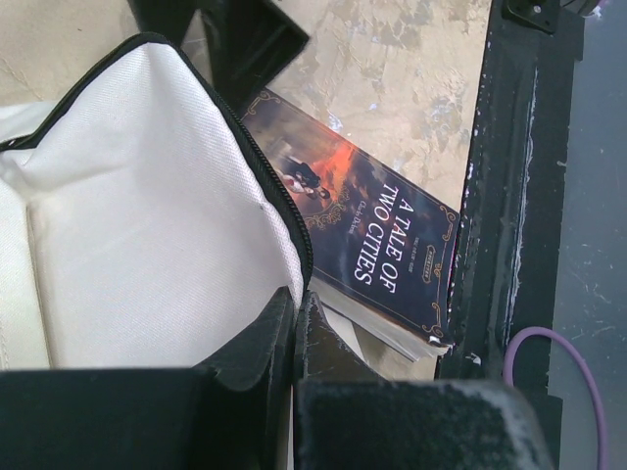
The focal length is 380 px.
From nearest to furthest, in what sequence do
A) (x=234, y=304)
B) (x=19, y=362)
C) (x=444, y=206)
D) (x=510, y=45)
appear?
(x=234, y=304) < (x=19, y=362) < (x=444, y=206) < (x=510, y=45)

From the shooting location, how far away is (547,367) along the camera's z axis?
346 mm

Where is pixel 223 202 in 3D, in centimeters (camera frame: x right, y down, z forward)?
(-4.0, -1.5, 15.7)

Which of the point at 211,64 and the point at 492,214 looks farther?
the point at 492,214

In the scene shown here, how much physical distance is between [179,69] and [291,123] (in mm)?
164

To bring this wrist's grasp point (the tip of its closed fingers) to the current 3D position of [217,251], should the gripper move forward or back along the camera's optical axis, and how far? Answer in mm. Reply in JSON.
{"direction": "forward", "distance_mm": 31}

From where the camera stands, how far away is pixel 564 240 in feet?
1.26

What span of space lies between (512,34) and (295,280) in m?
0.45

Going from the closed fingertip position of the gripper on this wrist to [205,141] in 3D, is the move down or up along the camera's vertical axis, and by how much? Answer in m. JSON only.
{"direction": "up", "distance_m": 0.062}

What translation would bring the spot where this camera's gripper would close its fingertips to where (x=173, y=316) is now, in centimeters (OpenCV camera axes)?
(-7.0, 1.8, 5.6)

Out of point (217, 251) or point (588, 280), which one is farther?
point (588, 280)

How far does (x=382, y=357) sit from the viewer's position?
313 mm

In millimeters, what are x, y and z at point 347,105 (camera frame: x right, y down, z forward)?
(25, -124, 355)

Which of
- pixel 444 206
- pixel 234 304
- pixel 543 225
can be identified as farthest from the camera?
pixel 543 225

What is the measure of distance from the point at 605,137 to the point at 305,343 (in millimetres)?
493

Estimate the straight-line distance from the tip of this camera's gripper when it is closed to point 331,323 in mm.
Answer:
124

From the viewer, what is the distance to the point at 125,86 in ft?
0.57

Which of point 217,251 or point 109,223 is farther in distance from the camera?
point 109,223

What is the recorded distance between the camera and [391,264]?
27.6 cm

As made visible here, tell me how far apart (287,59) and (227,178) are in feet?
0.43

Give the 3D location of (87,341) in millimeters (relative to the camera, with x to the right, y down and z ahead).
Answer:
(-135, 60, 219)

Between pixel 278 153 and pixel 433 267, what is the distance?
14.7cm

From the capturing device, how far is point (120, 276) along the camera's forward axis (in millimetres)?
218

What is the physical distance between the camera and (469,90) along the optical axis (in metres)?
0.40

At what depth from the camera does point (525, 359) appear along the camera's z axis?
0.34m

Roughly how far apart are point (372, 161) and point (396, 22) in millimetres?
174

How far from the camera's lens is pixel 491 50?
41.9 cm
